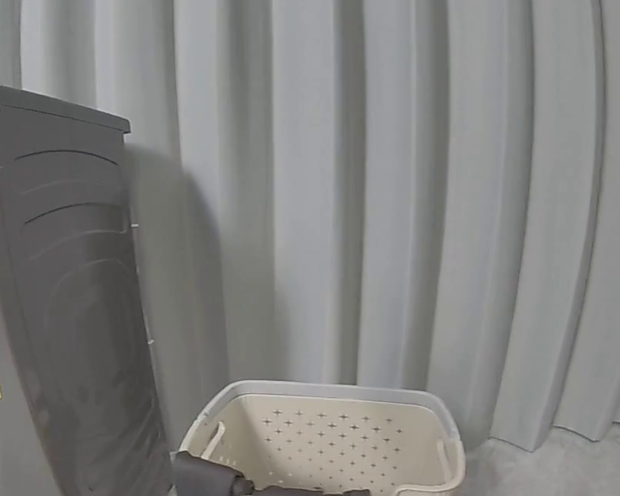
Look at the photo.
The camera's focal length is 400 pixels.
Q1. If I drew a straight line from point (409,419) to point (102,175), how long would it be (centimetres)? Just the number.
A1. 68.8

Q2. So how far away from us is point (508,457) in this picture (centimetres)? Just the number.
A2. 94.0

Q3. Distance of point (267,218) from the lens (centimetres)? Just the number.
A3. 95.3

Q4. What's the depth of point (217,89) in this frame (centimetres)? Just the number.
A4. 83.2

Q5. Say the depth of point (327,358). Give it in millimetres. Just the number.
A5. 922

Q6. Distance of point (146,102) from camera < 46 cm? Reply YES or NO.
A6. NO

